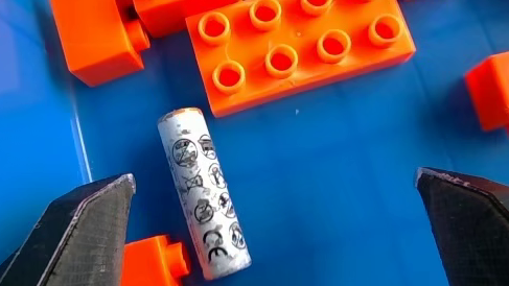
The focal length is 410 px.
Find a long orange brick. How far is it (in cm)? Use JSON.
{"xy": [298, 34], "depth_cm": 11.9}
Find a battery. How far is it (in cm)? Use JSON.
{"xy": [203, 191], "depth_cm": 11.0}
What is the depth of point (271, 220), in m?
0.12
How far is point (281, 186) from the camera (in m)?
0.12
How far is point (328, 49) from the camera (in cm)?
11.8
